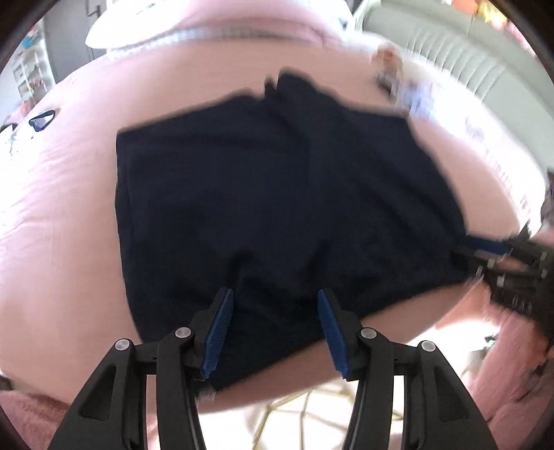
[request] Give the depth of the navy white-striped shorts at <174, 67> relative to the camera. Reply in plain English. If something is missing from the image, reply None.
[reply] None
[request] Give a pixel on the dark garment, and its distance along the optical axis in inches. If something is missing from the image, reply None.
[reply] <277, 208>, 5.4 inches
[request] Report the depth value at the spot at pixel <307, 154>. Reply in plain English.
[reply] Somewhere near 6.5 inches.
